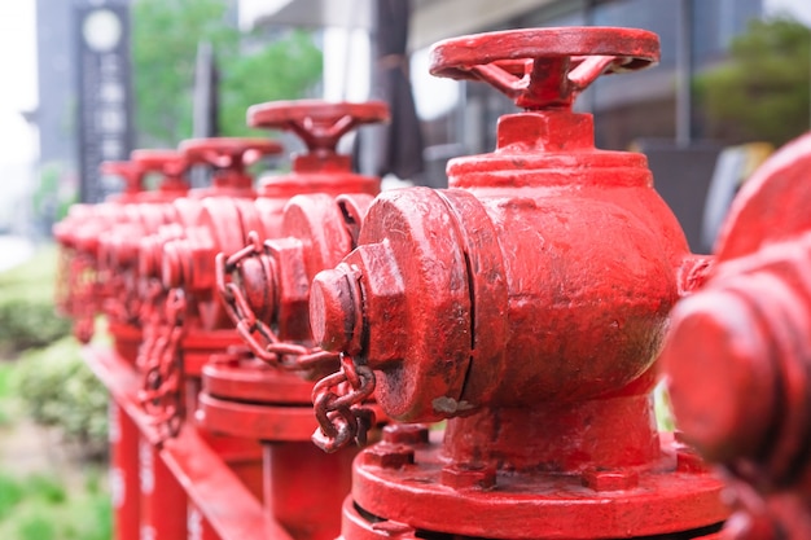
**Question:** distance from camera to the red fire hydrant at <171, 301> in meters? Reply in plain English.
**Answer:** 1.67m from the camera.

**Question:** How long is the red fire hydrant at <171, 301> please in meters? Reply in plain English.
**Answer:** close to 0.30m

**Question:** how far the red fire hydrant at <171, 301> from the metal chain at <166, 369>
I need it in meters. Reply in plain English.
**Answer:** 0.07m

